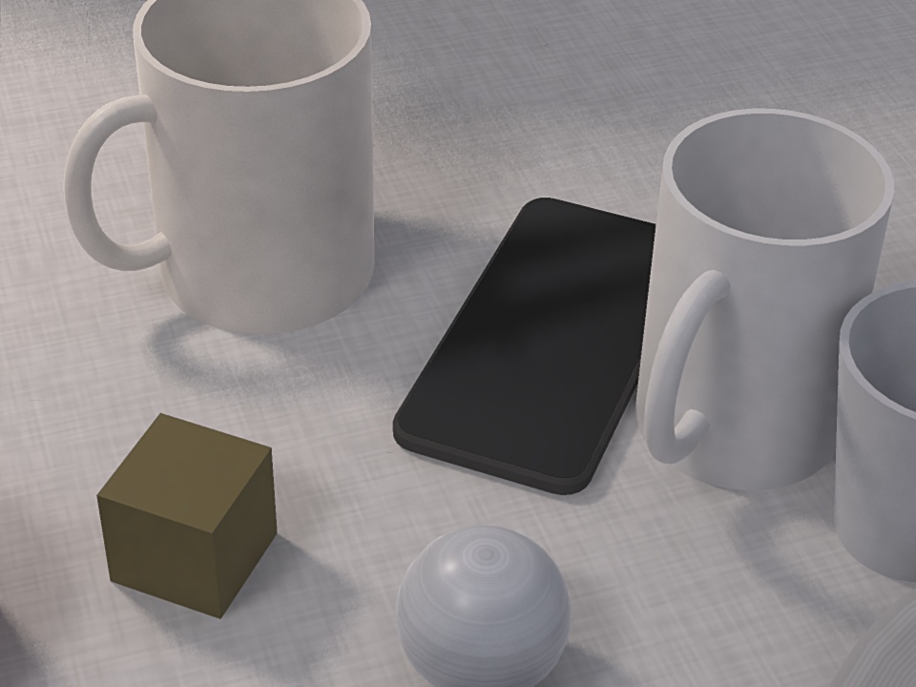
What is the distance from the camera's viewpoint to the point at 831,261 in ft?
1.96

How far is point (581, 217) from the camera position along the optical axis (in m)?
0.77

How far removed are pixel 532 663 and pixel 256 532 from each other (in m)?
0.11

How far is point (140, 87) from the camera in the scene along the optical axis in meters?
0.68

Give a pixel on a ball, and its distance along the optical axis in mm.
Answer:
(483, 610), 555 mm

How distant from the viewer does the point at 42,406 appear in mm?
688

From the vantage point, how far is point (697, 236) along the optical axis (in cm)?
60.2

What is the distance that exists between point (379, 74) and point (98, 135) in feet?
0.72

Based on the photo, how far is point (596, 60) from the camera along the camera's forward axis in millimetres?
869

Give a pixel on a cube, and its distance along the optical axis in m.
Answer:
(189, 514), 0.591 m

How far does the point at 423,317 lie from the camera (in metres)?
0.73

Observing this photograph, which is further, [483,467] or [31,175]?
[31,175]

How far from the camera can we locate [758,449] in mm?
649

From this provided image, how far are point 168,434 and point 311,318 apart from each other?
11.8cm

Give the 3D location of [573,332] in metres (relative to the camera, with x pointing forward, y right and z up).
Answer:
(0.712, 0.044, 0.004)

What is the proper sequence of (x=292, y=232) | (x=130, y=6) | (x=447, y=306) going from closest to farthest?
(x=292, y=232)
(x=447, y=306)
(x=130, y=6)

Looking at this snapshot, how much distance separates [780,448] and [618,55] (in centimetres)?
28.4

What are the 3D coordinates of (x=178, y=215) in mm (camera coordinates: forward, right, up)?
(695, -104, 48)

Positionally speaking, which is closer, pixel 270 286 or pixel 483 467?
pixel 483 467
